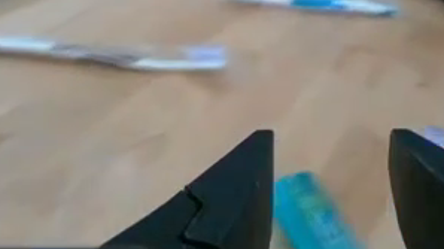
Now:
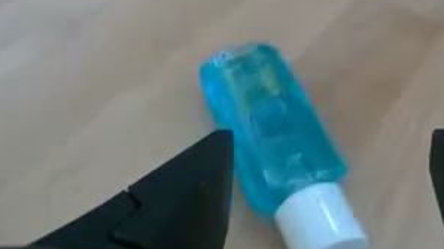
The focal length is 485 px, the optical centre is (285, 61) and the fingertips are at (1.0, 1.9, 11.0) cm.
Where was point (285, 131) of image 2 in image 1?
[335, 237]
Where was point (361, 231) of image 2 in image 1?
out of view
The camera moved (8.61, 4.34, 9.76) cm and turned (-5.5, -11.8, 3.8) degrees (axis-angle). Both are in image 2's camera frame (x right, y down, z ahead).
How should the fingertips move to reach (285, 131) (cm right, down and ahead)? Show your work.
In image 1: (335, 237)
Lens distortion: small
Corrected for the turn = (335, 237) rotated by (5.5, 11.8, -3.8) degrees = (447, 185)
Shift in x = 447 - 285 = 162 px
Pixels from centre = 447 - 285 = 162 px
Depth = (focal length * move right - pixels from centre * move ahead) / shift = (485 * 8.61 - 162 * 9.76) / 162 = (4175.85 - 1581.12) / 162 = 2594.73 / 162 = 16.0 cm
Right of the camera = (x - centre x) * depth / focal length = (285 - 285) * 16.0 / 485 = 0.0 cm
Down from the camera = (y - centre y) * depth / focal length = (131 - 61) * 16.0 / 485 = 2.3 cm
From the fingertips = (right, down, depth) - fingertips = (0.0, 2.3, 16.0) - (1.0, 1.9, 11.0) = (-1.0, 0.4, 5.0) cm
Is that point where the fingertips would close? no
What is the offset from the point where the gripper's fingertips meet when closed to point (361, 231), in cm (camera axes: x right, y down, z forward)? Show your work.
In image 1: out of view, so can't triangulate
Estimated depth ~ 14.0 cm
Right of the camera = (x - centre x) * depth / focal length = (361 - 285) * 14.0 / 485 = 2.2 cm
Down from the camera = (y - centre y) * depth / focal length = (231 - 61) * 14.0 / 485 = 4.9 cm
From the fingertips = (right, down, depth) - fingertips = (2.2, 4.9, 14.0) - (1.0, 1.9, 11.0) = (1.2, 3.0, 3.0) cm
Is that point where the fingertips would close? no
